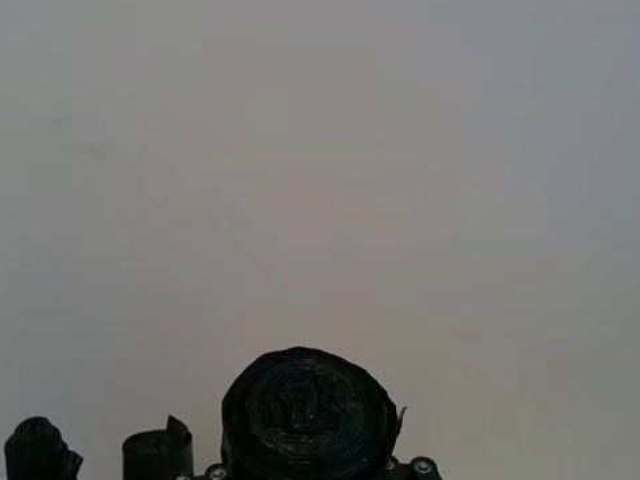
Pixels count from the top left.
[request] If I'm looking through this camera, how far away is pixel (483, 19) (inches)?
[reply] about 14.3 in
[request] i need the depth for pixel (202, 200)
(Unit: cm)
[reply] about 43.2 cm
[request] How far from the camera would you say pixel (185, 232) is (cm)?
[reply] about 44.0 cm
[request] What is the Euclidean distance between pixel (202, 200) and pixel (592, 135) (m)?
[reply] about 0.286 m
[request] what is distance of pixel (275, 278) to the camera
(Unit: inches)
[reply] about 17.0 in
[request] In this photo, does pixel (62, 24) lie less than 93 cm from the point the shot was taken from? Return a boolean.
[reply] true
